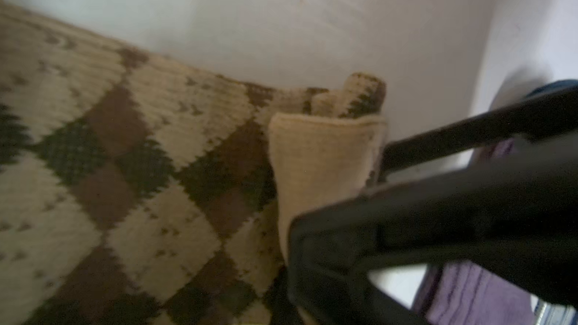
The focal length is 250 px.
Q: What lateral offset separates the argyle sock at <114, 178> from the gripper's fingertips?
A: Maybe 5.4 cm to the left.
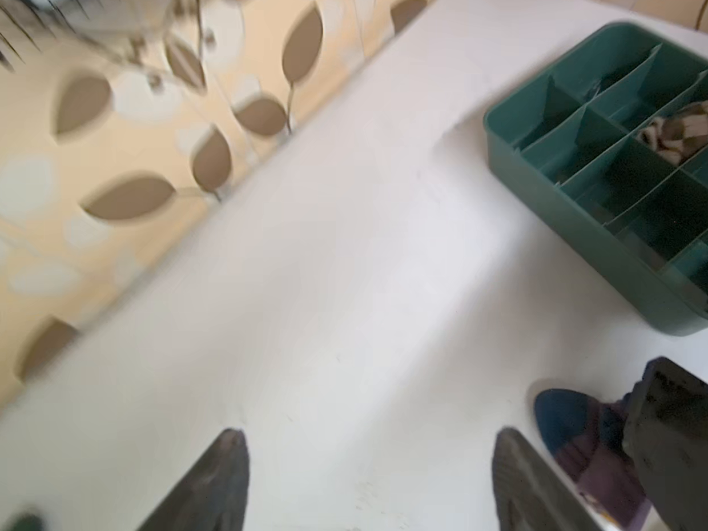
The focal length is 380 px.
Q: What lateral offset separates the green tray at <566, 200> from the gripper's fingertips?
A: Maybe 20.6 cm to the right.
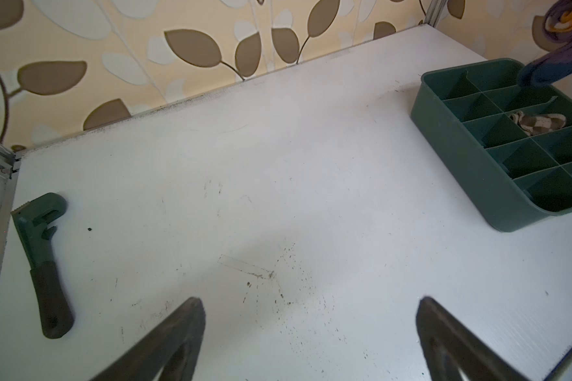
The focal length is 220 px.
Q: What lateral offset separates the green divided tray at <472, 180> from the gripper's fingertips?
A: Maybe 27.8 cm to the right.
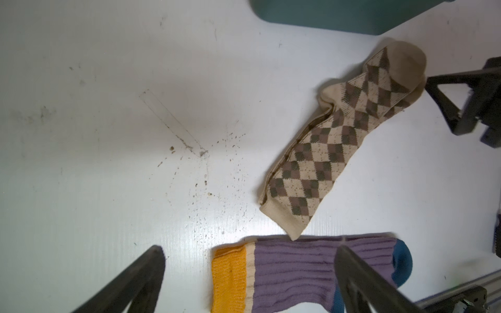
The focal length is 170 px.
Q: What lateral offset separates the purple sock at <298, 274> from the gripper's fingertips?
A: Maybe 6.7 cm to the right.
